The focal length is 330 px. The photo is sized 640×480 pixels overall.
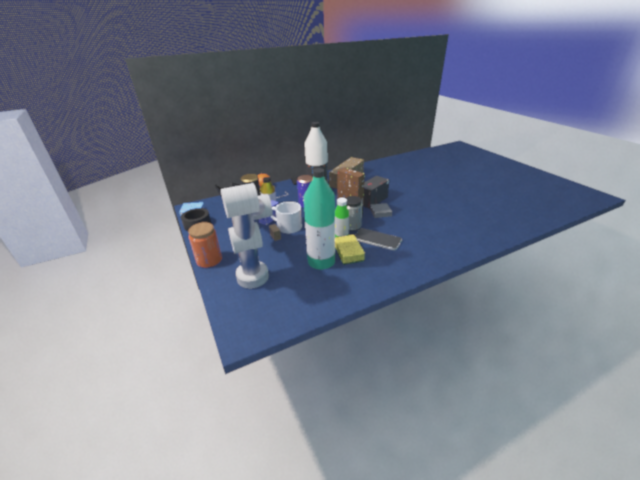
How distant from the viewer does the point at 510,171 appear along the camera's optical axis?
1615 millimetres

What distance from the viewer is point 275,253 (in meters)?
1.122

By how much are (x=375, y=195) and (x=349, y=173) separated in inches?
7.60

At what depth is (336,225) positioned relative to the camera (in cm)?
115.3

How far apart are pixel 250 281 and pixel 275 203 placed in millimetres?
413

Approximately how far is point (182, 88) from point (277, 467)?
1.544 m

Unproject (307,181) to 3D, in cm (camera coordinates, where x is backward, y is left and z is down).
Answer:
(-130.3, 4.9, -22.8)

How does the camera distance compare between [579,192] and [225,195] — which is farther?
[579,192]

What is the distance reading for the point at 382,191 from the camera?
1.374 metres

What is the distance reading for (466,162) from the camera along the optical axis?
5.652 ft

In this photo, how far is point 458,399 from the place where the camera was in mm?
1384

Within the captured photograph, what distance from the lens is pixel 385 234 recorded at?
1.182 metres

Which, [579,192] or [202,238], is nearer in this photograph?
[202,238]

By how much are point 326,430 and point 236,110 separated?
56.66 inches

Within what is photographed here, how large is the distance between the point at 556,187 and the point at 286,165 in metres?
1.287

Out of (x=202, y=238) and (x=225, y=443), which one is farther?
(x=225, y=443)

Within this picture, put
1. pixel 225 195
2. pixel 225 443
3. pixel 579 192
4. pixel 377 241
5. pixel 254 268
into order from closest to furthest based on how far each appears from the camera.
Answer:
pixel 225 195
pixel 254 268
pixel 377 241
pixel 225 443
pixel 579 192

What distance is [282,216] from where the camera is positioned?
3.888 ft

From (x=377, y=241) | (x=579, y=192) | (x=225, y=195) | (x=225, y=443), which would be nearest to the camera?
(x=225, y=195)

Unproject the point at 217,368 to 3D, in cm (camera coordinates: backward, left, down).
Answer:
(-153.8, 47.2, 59.2)

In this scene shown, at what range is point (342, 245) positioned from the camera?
3.579ft

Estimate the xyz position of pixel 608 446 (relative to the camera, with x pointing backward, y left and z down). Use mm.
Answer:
(-1222, -1056, 756)

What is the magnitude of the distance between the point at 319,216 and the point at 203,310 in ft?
3.931
